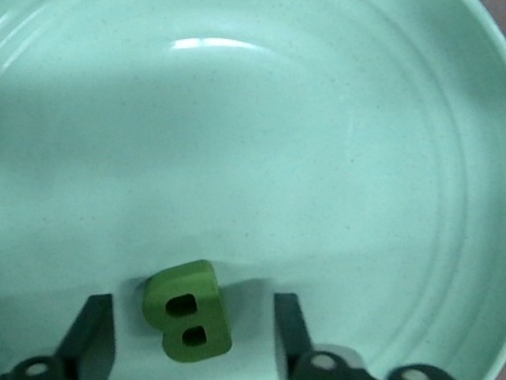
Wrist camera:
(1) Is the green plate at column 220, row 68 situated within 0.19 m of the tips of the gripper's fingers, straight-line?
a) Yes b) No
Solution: a
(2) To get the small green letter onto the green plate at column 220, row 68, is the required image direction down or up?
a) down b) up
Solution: b
